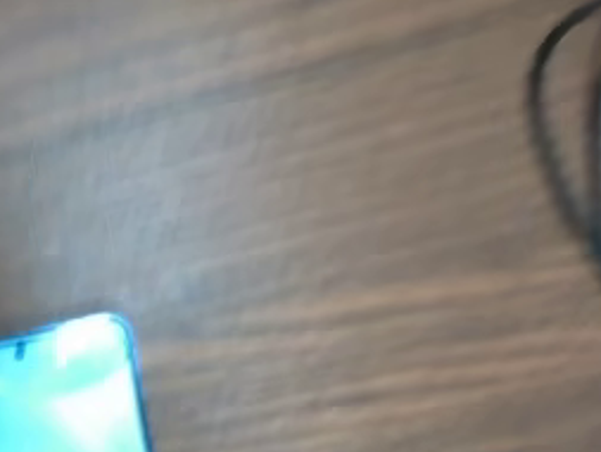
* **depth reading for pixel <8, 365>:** 252 mm
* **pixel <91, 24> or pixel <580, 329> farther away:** pixel <580, 329>
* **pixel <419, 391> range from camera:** 310 mm
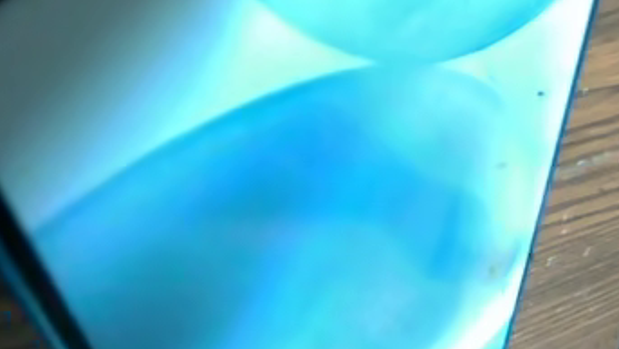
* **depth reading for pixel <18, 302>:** 85 mm
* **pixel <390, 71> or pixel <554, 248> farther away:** pixel <554, 248>
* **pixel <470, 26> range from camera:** 66 mm
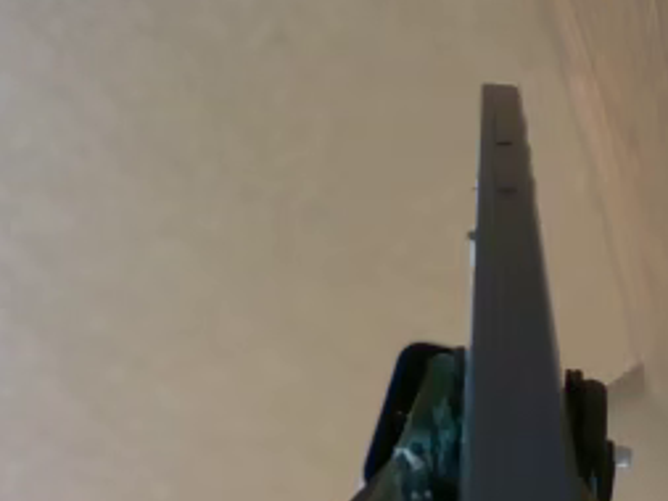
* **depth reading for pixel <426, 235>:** 614 mm
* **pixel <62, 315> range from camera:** 543 mm
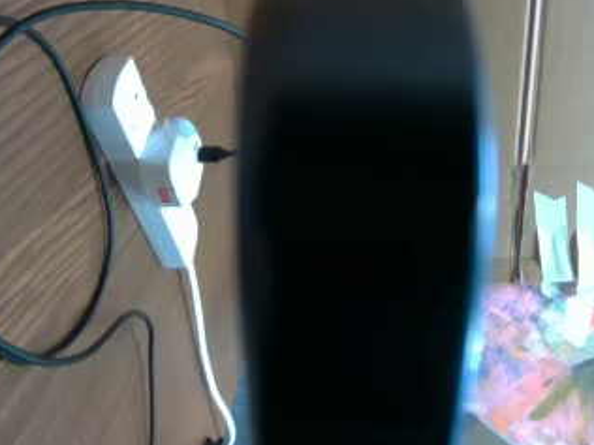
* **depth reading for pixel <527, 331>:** 1110 mm
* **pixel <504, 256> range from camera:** 1030 mm
